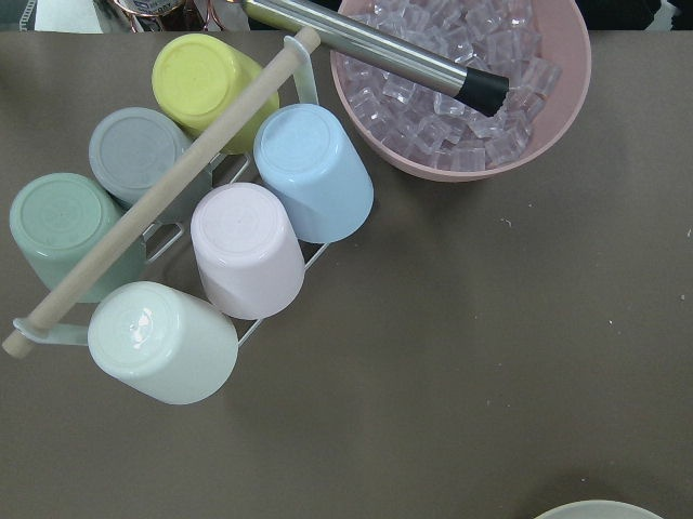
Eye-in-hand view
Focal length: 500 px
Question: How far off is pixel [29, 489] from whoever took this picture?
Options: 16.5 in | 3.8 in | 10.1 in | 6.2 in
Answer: 16.5 in

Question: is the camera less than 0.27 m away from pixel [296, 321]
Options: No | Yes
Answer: No

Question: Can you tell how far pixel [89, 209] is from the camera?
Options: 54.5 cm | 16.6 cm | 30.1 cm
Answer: 30.1 cm

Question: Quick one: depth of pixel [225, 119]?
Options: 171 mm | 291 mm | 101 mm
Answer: 291 mm

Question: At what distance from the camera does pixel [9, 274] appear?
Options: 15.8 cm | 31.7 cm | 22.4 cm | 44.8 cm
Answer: 44.8 cm

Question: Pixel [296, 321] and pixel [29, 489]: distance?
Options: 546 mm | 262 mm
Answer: 262 mm

